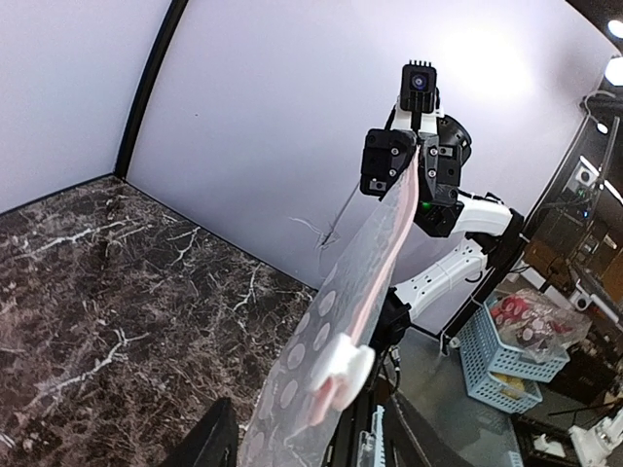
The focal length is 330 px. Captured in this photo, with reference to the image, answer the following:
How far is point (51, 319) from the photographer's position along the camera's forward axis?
376 mm

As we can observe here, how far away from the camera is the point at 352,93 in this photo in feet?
2.24

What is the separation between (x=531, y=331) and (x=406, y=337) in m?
0.31

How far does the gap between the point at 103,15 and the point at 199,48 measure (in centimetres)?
26.6

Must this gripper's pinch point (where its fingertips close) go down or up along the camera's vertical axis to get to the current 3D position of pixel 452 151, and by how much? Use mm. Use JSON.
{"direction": "up", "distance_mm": 140}

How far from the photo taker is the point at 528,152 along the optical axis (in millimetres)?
635

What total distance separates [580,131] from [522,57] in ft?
0.73

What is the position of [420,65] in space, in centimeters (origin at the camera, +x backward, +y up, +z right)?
(-28.4, 16.5, 11.4)

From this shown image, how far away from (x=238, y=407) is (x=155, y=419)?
0.400 ft

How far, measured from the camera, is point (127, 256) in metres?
0.57

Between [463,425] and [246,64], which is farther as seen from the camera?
[246,64]

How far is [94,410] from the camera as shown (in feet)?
1.03

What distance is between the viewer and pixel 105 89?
2.078 ft

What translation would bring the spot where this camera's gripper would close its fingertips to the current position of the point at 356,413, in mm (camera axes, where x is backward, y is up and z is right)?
(-412, -246, 88)

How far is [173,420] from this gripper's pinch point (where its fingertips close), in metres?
0.36

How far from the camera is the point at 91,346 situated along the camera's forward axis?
1.258 feet

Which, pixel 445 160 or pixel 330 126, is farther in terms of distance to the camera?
pixel 330 126

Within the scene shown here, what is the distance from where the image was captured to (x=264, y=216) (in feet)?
2.69

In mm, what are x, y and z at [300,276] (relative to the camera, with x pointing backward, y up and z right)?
(-864, -108, -8)

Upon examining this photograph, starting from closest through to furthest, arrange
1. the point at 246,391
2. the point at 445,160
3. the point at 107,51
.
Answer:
the point at 445,160, the point at 246,391, the point at 107,51

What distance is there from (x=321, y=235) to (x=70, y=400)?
63.8 cm

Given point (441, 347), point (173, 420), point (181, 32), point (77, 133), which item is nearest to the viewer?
point (173, 420)

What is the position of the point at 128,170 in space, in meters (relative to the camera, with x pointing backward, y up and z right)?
(-0.861, 0.185, -0.501)

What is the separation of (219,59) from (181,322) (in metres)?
0.60

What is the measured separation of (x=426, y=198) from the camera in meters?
0.30

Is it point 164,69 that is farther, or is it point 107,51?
point 164,69

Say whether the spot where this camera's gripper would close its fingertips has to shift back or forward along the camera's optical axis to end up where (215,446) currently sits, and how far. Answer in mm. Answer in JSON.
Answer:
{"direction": "back", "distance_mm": 27}
